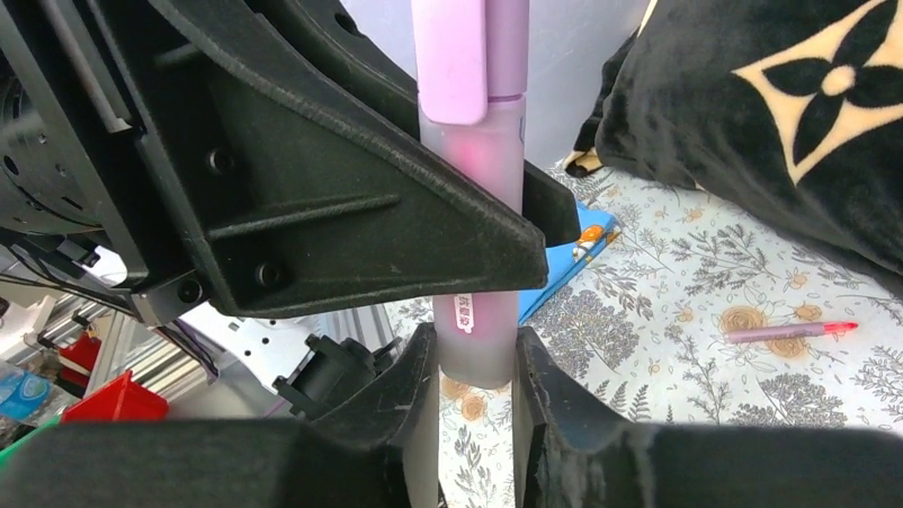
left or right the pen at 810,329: right
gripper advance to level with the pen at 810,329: 15.6 centimetres
